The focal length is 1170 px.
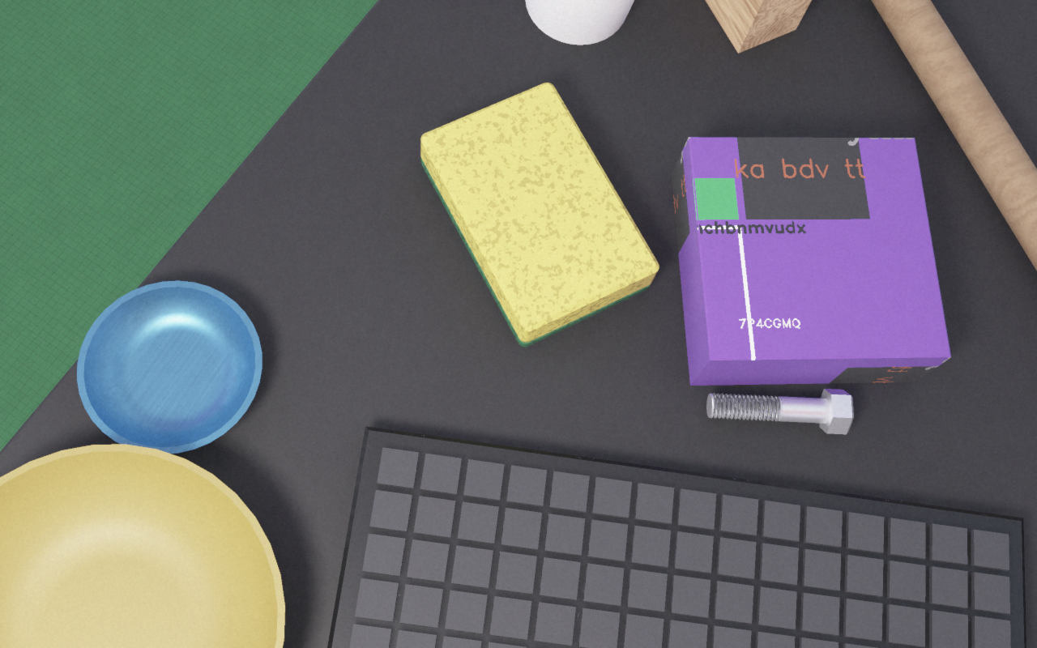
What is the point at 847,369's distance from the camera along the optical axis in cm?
53.5

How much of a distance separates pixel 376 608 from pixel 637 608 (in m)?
0.11

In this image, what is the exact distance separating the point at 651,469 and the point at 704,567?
48 millimetres

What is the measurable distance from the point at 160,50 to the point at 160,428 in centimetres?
106.5

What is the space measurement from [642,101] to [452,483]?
225mm

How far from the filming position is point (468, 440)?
0.53m

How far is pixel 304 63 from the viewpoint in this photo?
147.6 cm

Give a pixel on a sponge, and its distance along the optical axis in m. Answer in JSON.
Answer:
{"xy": [537, 213], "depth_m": 0.545}

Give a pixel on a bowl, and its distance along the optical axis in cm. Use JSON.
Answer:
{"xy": [169, 366], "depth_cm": 53.0}

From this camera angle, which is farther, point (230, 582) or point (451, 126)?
point (451, 126)

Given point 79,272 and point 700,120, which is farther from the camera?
point 79,272

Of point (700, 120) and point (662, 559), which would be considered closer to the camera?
point (662, 559)

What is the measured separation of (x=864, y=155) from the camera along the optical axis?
1.809ft

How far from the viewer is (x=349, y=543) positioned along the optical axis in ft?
1.64

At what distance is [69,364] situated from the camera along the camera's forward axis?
1326 mm

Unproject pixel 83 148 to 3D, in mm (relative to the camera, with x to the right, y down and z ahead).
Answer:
(-527, -213, 1414)

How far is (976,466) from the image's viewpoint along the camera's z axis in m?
0.55

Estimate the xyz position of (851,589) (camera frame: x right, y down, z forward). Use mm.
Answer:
(145, 116, 508)

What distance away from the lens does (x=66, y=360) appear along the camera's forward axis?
1.33 metres
